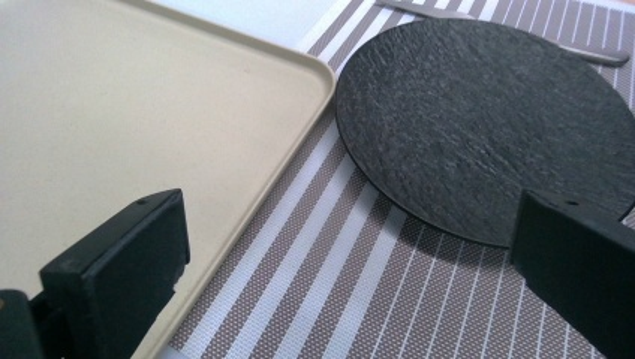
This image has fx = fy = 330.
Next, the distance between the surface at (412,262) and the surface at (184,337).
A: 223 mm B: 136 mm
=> B: 136 mm
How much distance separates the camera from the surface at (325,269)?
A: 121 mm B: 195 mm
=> B: 195 mm
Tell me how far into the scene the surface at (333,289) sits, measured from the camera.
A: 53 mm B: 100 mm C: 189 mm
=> C: 189 mm
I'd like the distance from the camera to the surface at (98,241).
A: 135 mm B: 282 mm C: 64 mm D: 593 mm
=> C: 64 mm
